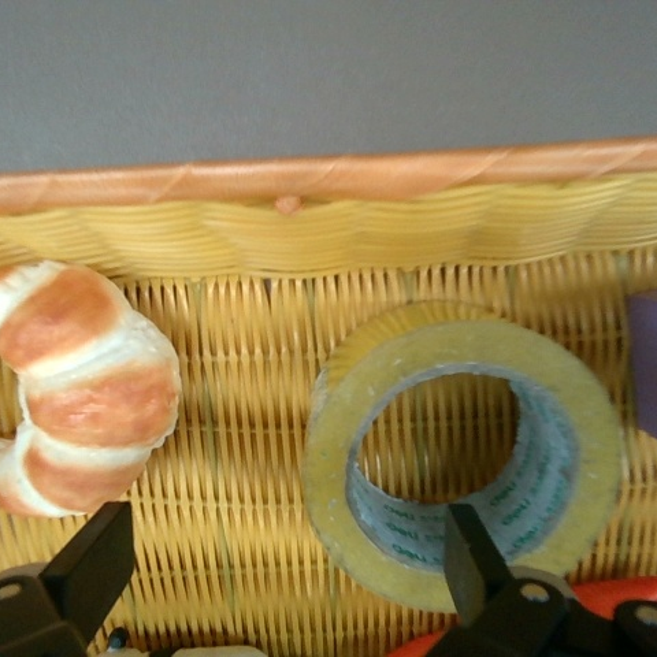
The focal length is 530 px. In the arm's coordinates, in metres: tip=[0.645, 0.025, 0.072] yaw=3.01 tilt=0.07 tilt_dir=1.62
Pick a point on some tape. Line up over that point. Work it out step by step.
Tape: at (546, 507)
Where the gripper would land: (296, 449)
Error right in the image ~ 0.096 m
Error up in the image ~ -0.009 m
Image right, in the arm's axes = (cos(yaw), sin(yaw)) = (cos(3.01), sin(3.01)) = (-0.991, 0.131)
Image up, in the arm's axes = (-sin(yaw), cos(yaw)) = (-0.131, -0.991)
Move = error right * image right + error up * image up = 0.096 * (-0.991, 0.131) + (-0.009) * (-0.131, -0.991) = (-0.094, 0.021) m
Target = tip + move = (0.645, 0.025) + (-0.094, 0.021) = (0.551, 0.046) m
Distance to move = sqrt((-0.094)**2 + 0.021**2) = 0.096 m
Lined up to begin with (within 0.02 m)? 0.096 >= 0.02, so no
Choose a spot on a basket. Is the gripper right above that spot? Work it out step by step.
Basket: at (258, 263)
Where the gripper would land: (296, 449)
Error right in the image ~ -0.013 m
Error up in the image ~ 0.082 m
Image right, in the arm's axes = (cos(yaw), sin(yaw)) = (cos(3.01), sin(3.01)) = (-0.991, 0.131)
Image up, in the arm's axes = (-sin(yaw), cos(yaw)) = (-0.131, -0.991)
Move = error right * image right + error up * image up = -0.013 * (-0.991, 0.131) + 0.082 * (-0.131, -0.991) = (0.002, -0.083) m
Target = tip + move = (0.645, 0.025) + (0.002, -0.083) = (0.647, -0.058) m
Distance to move = sqrt(0.002**2 + (-0.083)**2) = 0.083 m
Lined up (within 0.02 m)? 0.083 >= 0.02, so no
